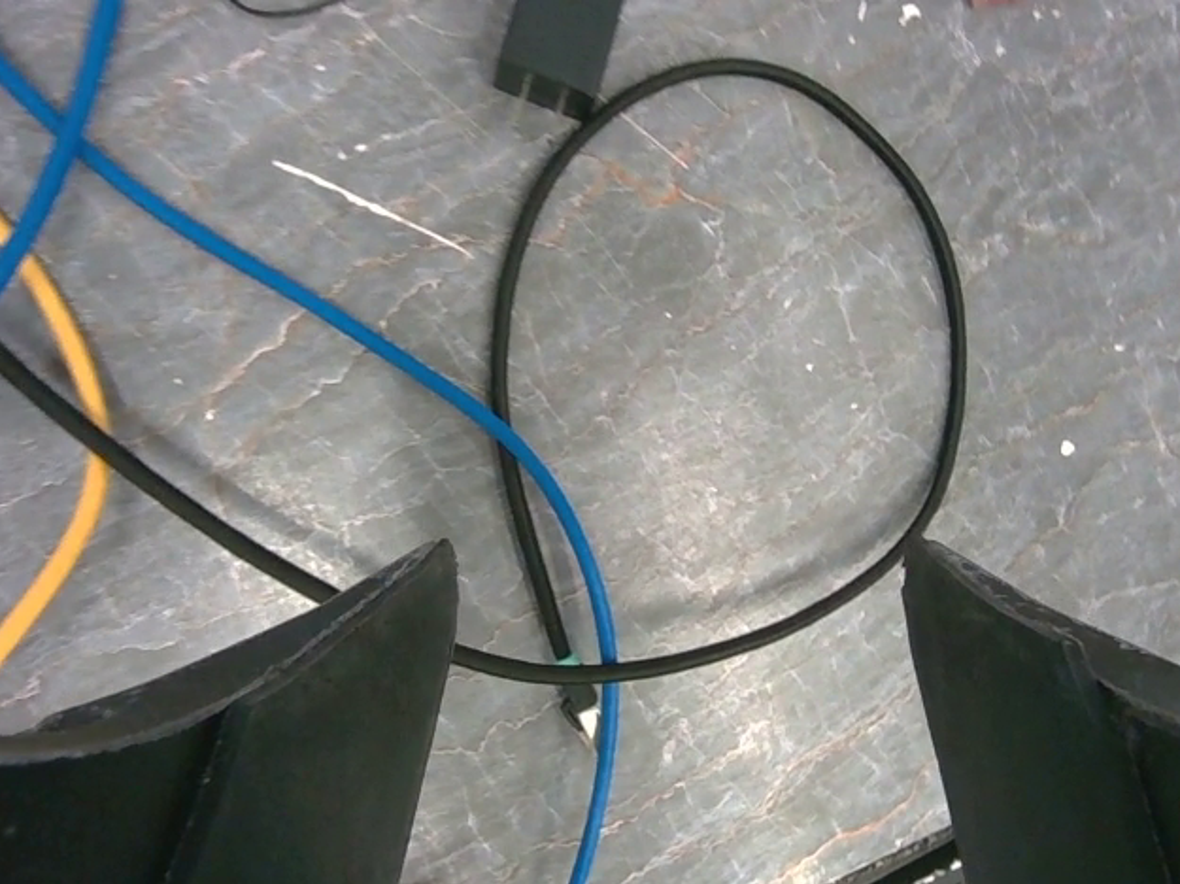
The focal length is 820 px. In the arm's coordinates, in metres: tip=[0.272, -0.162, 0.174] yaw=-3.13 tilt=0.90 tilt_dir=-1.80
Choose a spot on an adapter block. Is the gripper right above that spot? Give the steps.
Adapter block: at (556, 48)
Where the gripper would land: (565, 500)
Offset right in the image ≈ -0.005 m
Offset up in the image ≈ 0.153 m
Image right, in the arm's axes = (cos(yaw), sin(yaw)) = (cos(-3.13), sin(-3.13)) = (-1.000, -0.012)
Image up, in the arm's axes = (-sin(yaw), cos(yaw)) = (0.012, -1.000)
Move = offset right · image right + offset up · image up = -0.005 · (-1.000, -0.012) + 0.153 · (0.012, -1.000) = (0.007, -0.153) m
Goal = tip + move = (0.272, -0.162) + (0.007, -0.153) = (0.279, -0.315) m
Length of the move = √(0.007² + (-0.153)²) = 0.153 m
Lined up (within 0.02 m)? 0.153 ≥ 0.02, so no
